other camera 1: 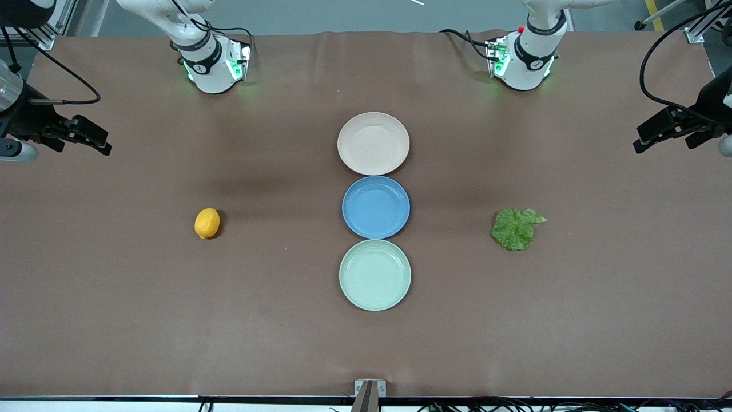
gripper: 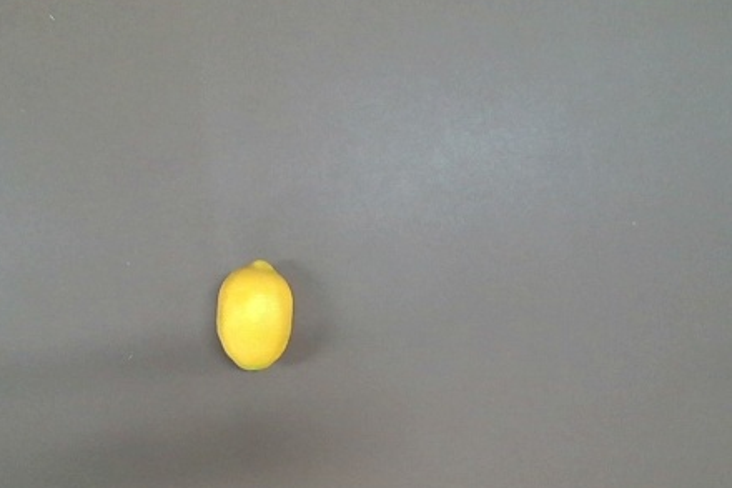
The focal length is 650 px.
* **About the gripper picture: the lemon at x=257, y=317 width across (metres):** 0.062
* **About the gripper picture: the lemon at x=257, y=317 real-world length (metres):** 0.091
